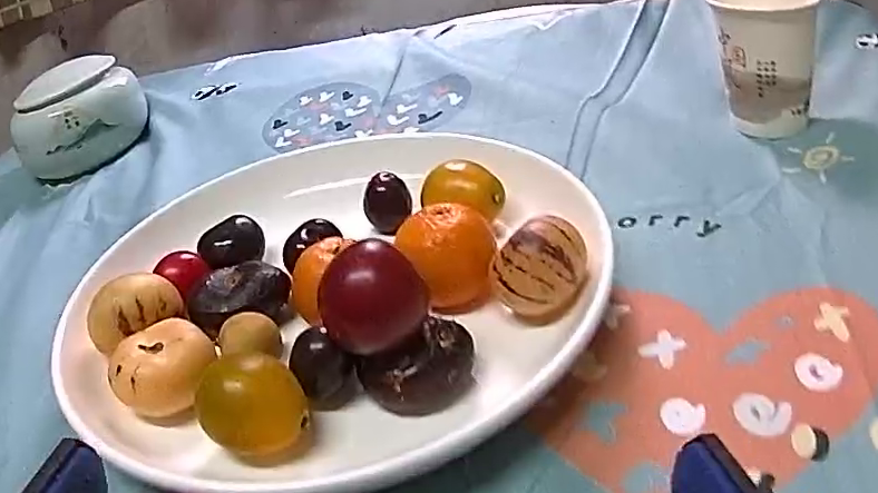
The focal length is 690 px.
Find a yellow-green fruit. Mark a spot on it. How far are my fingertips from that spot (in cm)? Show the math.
Where the fingertips would meet: at (398, 438), depth ≈ 12.9 cm
Yellow-green fruit: at (253, 403), depth ≈ 23.1 cm
Forward = object depth - fingertip depth = 23.1 - 12.9 = 10.2 cm
Right of the fingertips ≈ -5.0 cm
Down from the fingertips ≈ 1.7 cm
Straight-line distance = sqrt(forward^2 + right^2 + down^2) = sqrt(10.2^2 + (-5.0)^2 + 1.7^2) = 11.5 cm
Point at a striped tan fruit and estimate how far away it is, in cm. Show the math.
Location: (539, 266)
Edge pixels: (506, 307), (580, 234)
Span in pixels = sqrt((580 - 506)^2 + (307 - 234)^2) = 104 px
Real span ≈ 4.1 cm
Depth = focal length * real span / span in pixels = 690 * 4.1 / 104 = 27.2 cm
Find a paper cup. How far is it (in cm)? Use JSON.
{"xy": [766, 60], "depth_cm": 34.1}
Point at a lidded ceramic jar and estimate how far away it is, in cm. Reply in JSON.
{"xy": [77, 116], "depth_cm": 55.2}
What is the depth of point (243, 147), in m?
0.524
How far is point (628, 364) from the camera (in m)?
0.251
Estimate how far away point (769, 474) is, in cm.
19.0
